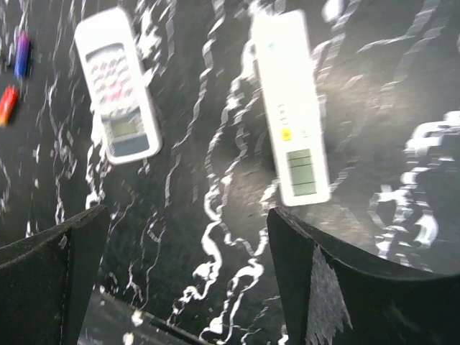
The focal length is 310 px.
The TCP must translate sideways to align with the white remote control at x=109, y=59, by 0.074 m to the left.
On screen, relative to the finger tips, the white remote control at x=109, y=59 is higher.
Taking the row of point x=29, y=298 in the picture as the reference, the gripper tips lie above it.
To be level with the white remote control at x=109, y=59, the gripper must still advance 0.181 m.
